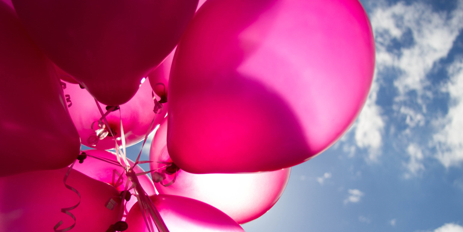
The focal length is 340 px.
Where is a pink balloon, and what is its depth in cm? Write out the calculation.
Pixel: (219, 186)
Edges: (151, 164), (276, 202)
Size in pixels = sqrt((276 - 151)**2 + (202 - 164)**2) = 131 px
Real size ~ 27.0 cm
Distance from the camera = focal length * real size / size in pixels = 340 * 27.0 / 131 = 70.1 cm
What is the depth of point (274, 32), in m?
0.485
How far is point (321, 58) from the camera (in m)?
0.485
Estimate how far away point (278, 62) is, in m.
0.478
